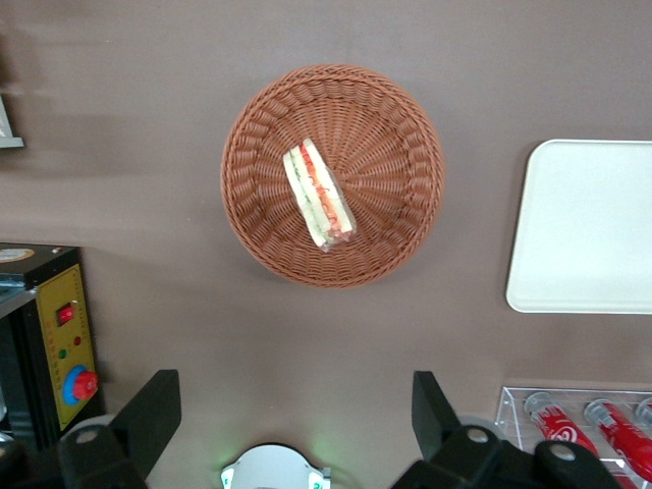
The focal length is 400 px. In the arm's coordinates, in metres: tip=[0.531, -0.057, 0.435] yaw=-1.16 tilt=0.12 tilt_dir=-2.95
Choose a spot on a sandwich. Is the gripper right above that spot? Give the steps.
Sandwich: at (320, 195)
Where the gripper would land: (323, 218)
Gap right in the image ≈ -0.004 m
Gap up in the image ≈ 0.024 m
Image right, in the arm's axes = (cos(yaw), sin(yaw)) = (cos(-1.16), sin(-1.16)) = (0.399, -0.917)
Image up, in the arm's axes = (-sin(yaw), cos(yaw)) = (0.917, 0.399)
Move = gap right · image right + gap up · image up = -0.004 · (0.399, -0.917) + 0.024 · (0.917, 0.399) = (0.020, 0.013) m
Target = tip + move = (0.531, -0.057) + (0.020, 0.013) = (0.551, -0.044) m
Length of the move = √(0.020² + 0.013²) = 0.024 m
Lined up (within 0.02 m)? 0.024 ≥ 0.02, so no
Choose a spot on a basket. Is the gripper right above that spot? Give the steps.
Basket: at (408, 234)
Where the gripper would land: (323, 218)
Gap right in the image ≈ 0.115 m
Gap up in the image ≈ -0.039 m
Image right, in the arm's axes = (cos(yaw), sin(yaw)) = (cos(-1.16), sin(-1.16)) = (0.399, -0.917)
Image up, in the arm's axes = (-sin(yaw), cos(yaw)) = (0.917, 0.399)
Move = gap right · image right + gap up · image up = 0.115 · (0.399, -0.917) + (-0.039) · (0.917, 0.399) = (0.010, -0.121) m
Target = tip + move = (0.531, -0.057) + (0.010, -0.121) = (0.541, -0.178) m
Length of the move = √(0.010² + (-0.121)²) = 0.121 m
Lined up (within 0.02 m)? 0.121 ≥ 0.02, so no
